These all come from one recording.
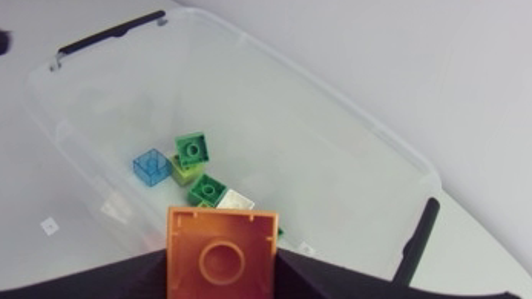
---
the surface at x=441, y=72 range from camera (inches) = 18.3
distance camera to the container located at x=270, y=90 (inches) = 12.2
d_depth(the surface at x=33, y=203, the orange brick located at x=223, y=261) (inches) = 8.7
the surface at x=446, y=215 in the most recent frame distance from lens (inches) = 19.3
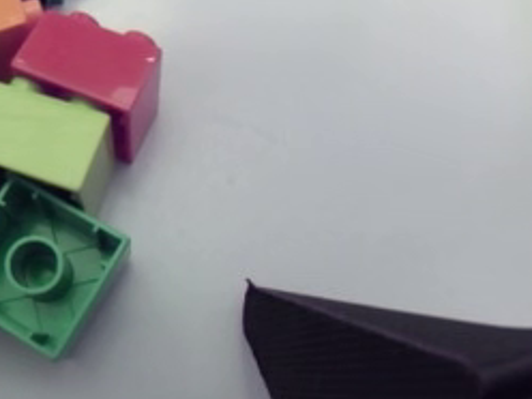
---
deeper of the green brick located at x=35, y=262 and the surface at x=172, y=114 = surface at x=172, y=114
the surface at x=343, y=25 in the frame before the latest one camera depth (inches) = 20.6
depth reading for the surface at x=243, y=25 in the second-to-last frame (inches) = 25.0
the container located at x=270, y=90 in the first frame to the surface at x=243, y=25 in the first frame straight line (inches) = 14.8
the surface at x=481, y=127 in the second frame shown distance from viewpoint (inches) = 6.5
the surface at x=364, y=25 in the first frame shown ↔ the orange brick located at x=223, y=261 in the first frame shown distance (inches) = 19.4
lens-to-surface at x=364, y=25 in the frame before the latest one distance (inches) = 19.7
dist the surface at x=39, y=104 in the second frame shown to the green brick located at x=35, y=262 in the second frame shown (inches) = 1.4
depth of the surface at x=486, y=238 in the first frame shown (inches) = 19.1
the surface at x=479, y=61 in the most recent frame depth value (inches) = 7.0
